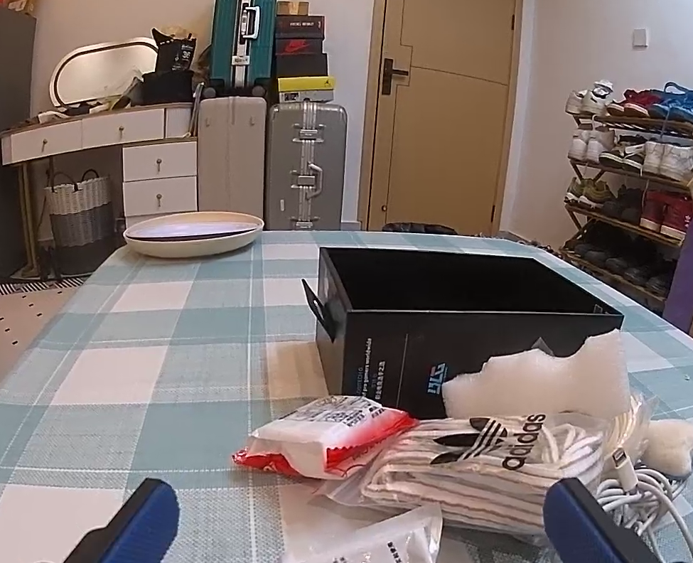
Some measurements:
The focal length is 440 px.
Query: From the camera, how far is the surface at (635, 366)? No need to be exact.
Result: Around 33 centimeters.
Query: camera to the surface at (401, 49) distance pls
No need to be exact.
Result: Maybe 224 centimeters.
Query: depth of the surface at (379, 293)
No need to be exact.
Result: Somewhere near 33 centimeters.
Query: Quick one: depth of the surface at (411, 60)? No need to be exact.
Result: 228 centimeters.
Query: What is the direct line distance between the surface at (540, 383) and the surface at (635, 366)? No need to be exact.
Result: I'd say 23 centimeters.
Query: How far back from the surface at (507, 513) is the surface at (540, 383) along the optical axis? No need to be exact.
Result: The gap is 5 centimeters.
